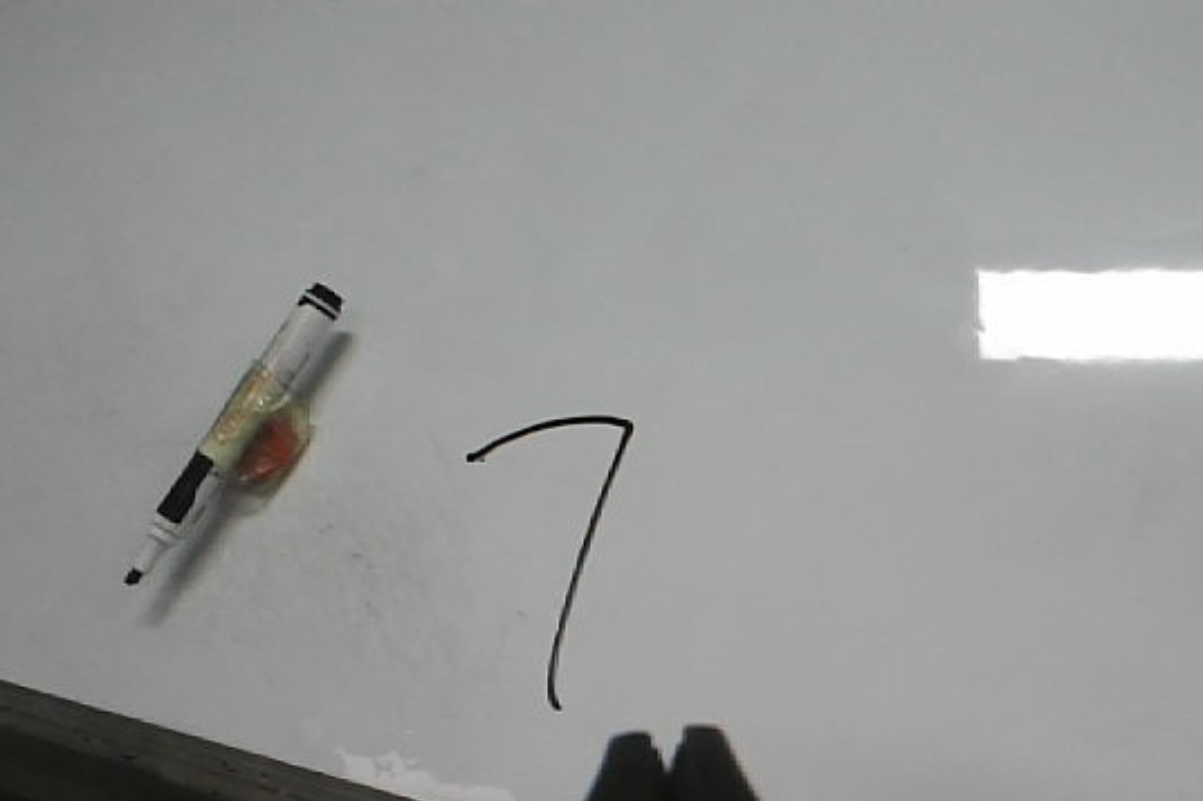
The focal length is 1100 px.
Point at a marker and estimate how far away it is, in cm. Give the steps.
Position in the image: (261, 393)
Endpoints: (137, 583), (331, 291)
Size in the image = √((331 − 137)² + (583 − 291)²) = 351 px
Actual size ≈ 13.5 cm
Depth = focal length × actual size / size in the image = 1100 × 13.5 / 351 = 42.3 cm
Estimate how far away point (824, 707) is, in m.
0.33
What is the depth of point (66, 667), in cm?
45.2
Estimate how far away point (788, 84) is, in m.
0.41
